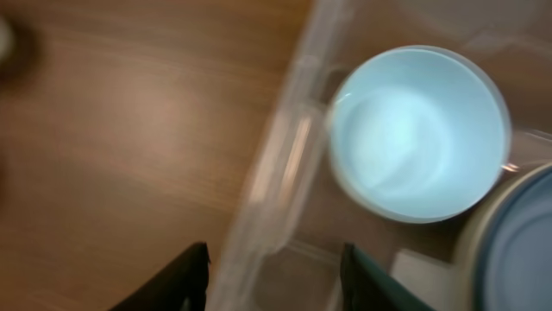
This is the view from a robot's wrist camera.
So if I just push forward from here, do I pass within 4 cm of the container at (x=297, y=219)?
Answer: no
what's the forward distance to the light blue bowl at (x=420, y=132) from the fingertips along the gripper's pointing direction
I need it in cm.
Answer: ~14.5 cm
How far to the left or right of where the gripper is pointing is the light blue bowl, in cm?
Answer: right 11.9 cm
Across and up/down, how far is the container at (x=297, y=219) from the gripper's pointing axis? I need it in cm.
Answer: right 2.0 cm, down 9.1 cm
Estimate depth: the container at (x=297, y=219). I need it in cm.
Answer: ~25.4 cm
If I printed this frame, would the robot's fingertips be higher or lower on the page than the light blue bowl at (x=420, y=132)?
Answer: lower
